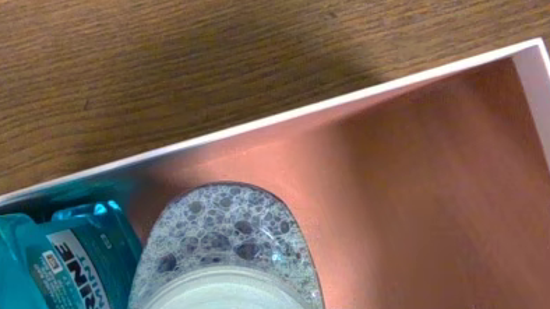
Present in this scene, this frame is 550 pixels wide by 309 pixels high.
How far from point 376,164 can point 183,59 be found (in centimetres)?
11.0

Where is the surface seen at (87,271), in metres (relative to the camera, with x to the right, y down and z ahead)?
(-0.059, 0.036, 0.135)

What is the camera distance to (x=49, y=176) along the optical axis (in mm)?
215

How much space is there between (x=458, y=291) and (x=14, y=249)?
0.208m

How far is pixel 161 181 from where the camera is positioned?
0.720 ft

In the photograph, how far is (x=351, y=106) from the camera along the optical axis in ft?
0.557

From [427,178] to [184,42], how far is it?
0.458 feet

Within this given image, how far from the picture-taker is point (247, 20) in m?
0.233

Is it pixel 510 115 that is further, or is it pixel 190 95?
pixel 190 95

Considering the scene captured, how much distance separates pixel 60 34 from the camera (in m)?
0.222

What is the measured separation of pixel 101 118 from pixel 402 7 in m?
0.163

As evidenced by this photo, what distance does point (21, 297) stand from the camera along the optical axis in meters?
0.089

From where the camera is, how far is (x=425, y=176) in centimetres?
23.5

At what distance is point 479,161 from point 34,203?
181 millimetres

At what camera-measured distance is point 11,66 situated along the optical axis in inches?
8.56

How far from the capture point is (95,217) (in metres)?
0.179

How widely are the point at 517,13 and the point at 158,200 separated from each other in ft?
0.679

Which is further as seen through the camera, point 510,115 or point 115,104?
point 115,104

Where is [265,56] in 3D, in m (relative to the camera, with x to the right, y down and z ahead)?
(-0.005, -0.049, 0.232)

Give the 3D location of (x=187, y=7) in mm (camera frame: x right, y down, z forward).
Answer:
(-45, -74, 230)
